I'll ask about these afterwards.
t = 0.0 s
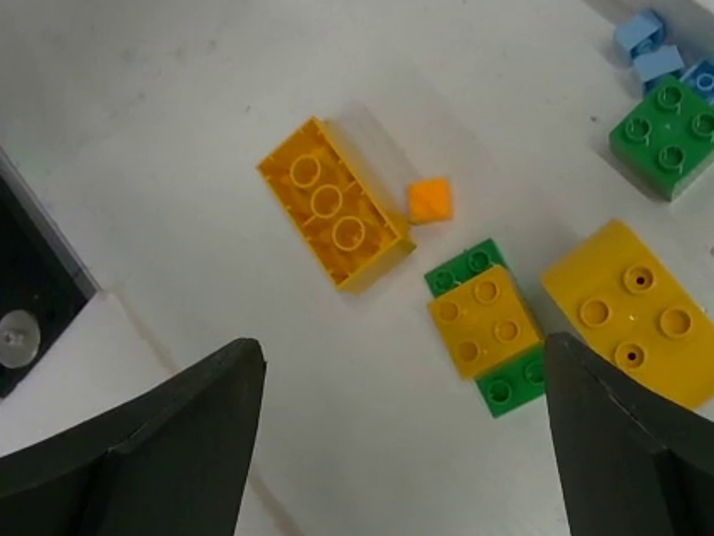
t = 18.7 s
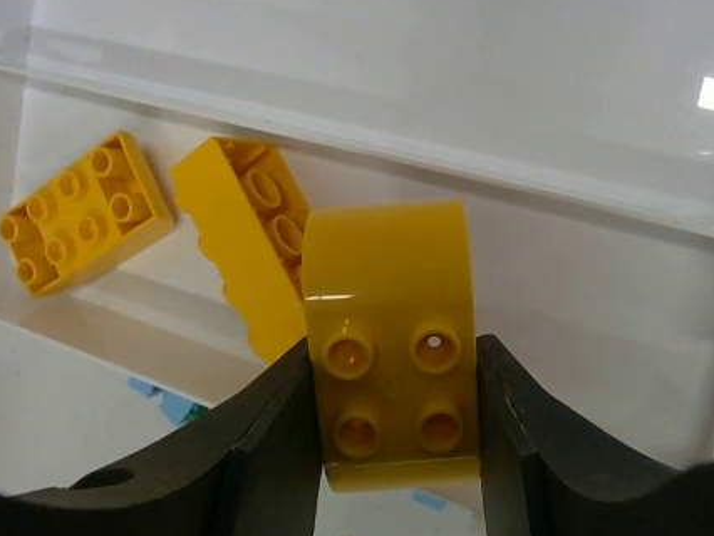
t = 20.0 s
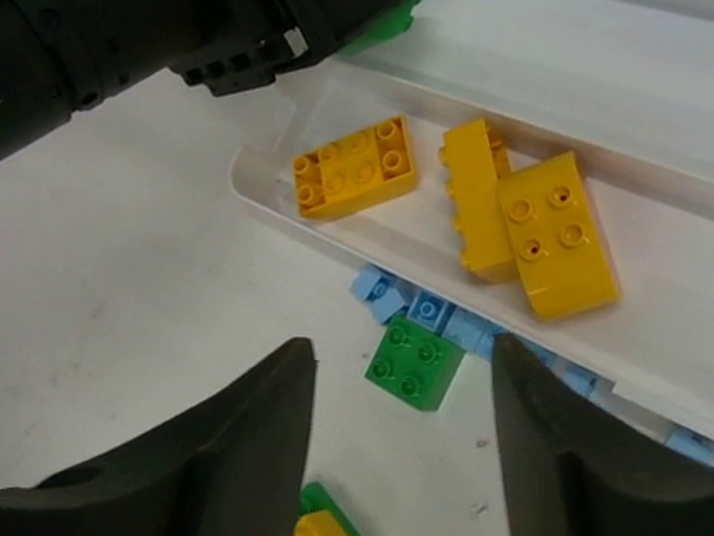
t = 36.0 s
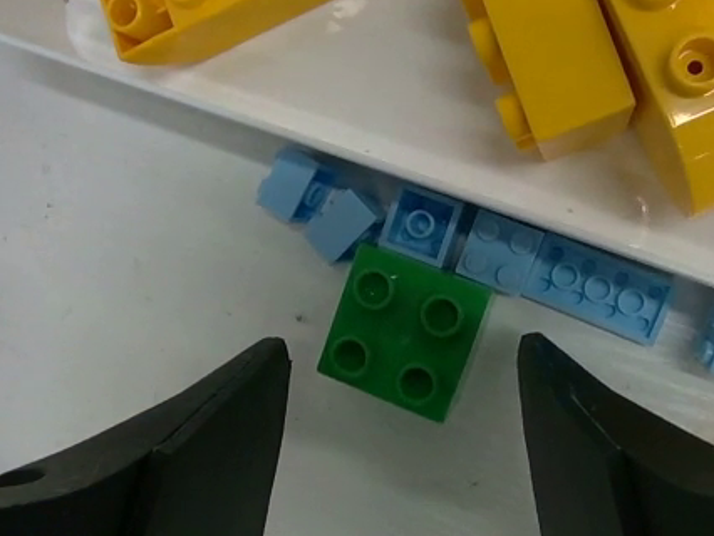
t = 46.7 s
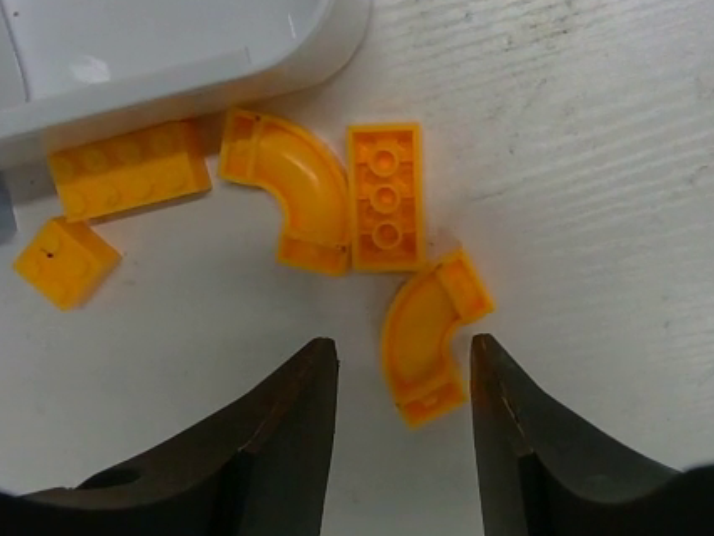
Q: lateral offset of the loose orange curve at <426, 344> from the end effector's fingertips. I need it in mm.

right: 5

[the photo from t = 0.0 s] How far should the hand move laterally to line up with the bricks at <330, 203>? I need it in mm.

left: 31

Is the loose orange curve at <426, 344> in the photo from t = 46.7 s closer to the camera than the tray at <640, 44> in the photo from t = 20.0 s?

yes

